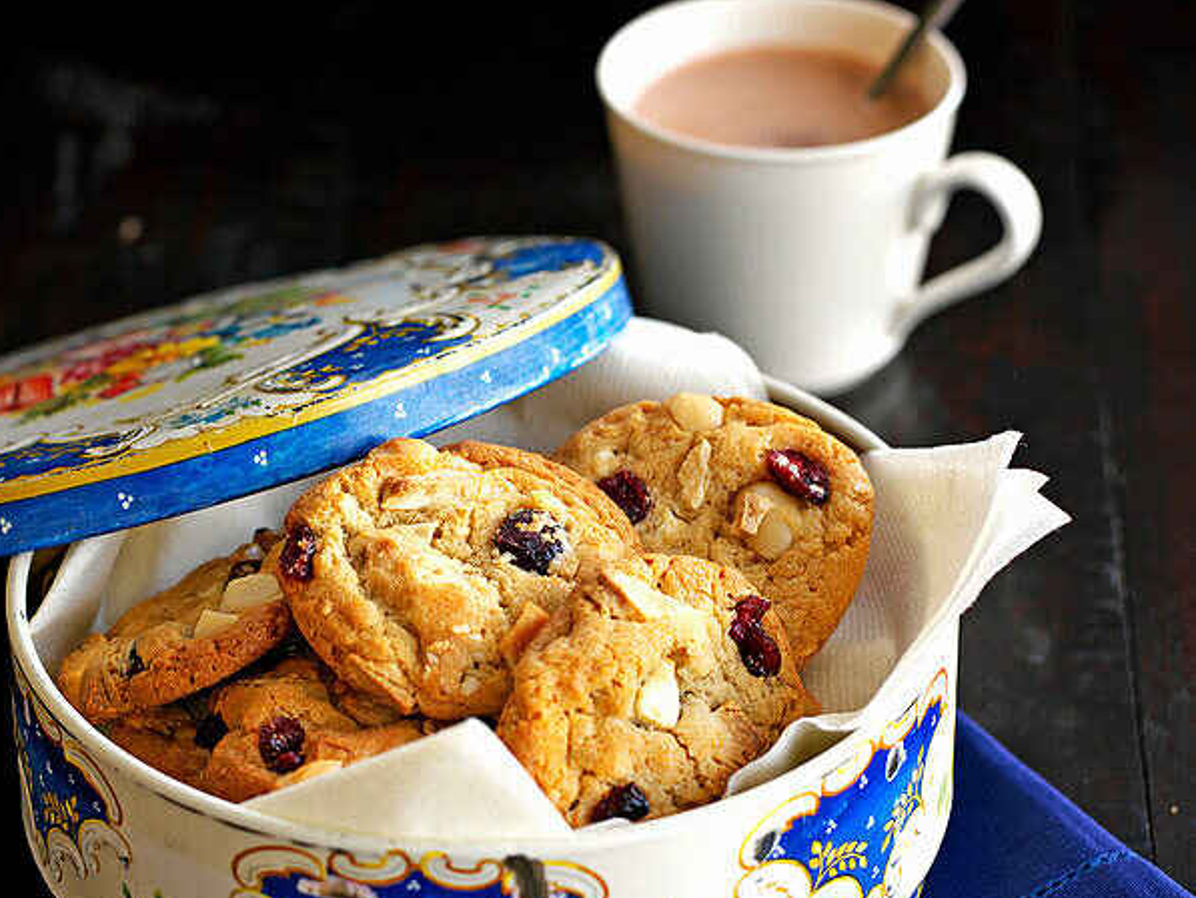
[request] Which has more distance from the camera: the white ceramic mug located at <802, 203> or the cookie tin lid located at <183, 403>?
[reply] The white ceramic mug.
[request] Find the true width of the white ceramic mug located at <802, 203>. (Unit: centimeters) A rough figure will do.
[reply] 10 cm.
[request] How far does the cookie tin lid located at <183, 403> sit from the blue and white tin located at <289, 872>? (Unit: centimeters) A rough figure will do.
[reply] 12 cm.
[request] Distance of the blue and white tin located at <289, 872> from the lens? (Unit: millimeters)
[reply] 682 mm.
